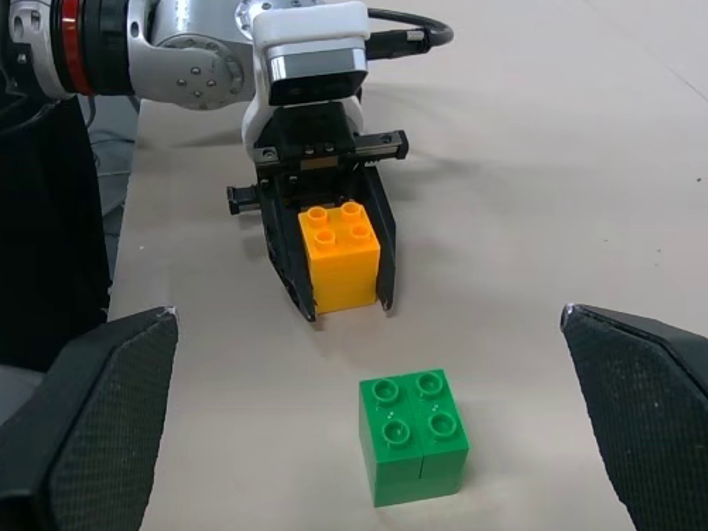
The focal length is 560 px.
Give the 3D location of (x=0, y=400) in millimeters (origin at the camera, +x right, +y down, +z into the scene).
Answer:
(-207, 79, 314)

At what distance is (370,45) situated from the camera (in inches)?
11.59

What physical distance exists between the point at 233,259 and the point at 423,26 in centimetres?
17.1

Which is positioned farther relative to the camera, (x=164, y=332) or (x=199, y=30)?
(x=199, y=30)

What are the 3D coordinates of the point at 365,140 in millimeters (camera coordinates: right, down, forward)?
(5, -61, 276)

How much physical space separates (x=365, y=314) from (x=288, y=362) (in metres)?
0.042

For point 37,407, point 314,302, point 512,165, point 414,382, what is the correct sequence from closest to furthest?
point 37,407 < point 414,382 < point 314,302 < point 512,165

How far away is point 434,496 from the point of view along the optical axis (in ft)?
0.650

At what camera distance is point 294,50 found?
0.735 feet

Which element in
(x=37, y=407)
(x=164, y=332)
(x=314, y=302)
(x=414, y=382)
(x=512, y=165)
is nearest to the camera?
(x=37, y=407)

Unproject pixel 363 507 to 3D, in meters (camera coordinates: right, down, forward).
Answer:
(0.003, 0.085, 0.197)

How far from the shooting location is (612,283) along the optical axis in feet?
0.875

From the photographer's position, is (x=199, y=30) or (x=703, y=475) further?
(x=199, y=30)

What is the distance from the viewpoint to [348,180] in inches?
10.92

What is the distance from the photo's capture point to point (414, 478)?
0.182 metres

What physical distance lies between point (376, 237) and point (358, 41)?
0.265 ft

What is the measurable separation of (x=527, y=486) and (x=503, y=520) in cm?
1.6

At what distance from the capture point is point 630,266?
0.274 metres

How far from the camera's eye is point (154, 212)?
0.311 meters

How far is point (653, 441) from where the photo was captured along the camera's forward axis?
0.257 ft

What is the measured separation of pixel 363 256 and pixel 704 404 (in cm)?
17.4

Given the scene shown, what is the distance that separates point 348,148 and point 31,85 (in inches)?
7.27

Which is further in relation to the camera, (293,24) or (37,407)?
(293,24)
